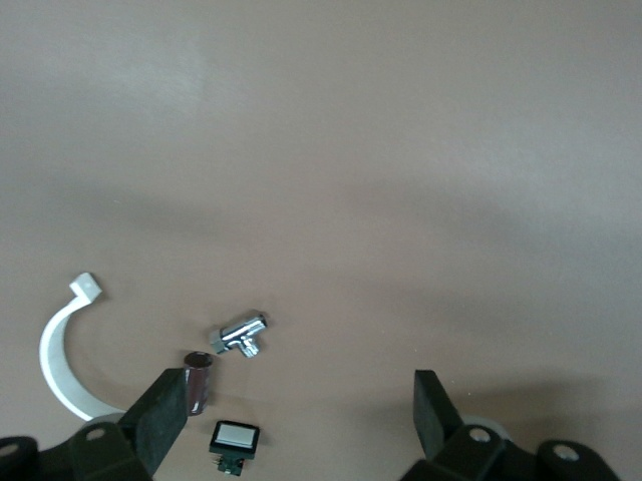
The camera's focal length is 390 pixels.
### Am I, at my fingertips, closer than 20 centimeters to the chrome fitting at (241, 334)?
No

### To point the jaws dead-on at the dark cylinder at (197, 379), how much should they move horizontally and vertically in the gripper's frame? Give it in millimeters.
The alignment correction needed for the dark cylinder at (197, 379) in the tool frame is 122 millimeters left and 98 millimeters down.

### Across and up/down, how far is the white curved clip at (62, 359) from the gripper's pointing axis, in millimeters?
Move 275 millimeters left and 85 millimeters down.

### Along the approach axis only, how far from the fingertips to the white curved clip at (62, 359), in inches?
Still 9.8 inches.

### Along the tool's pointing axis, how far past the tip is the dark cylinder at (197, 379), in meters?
0.230 meters from the fingertips.

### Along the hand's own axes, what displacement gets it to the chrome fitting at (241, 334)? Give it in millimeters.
It's 75 millimeters left, 49 millimeters down and 228 millimeters forward in the gripper's frame.

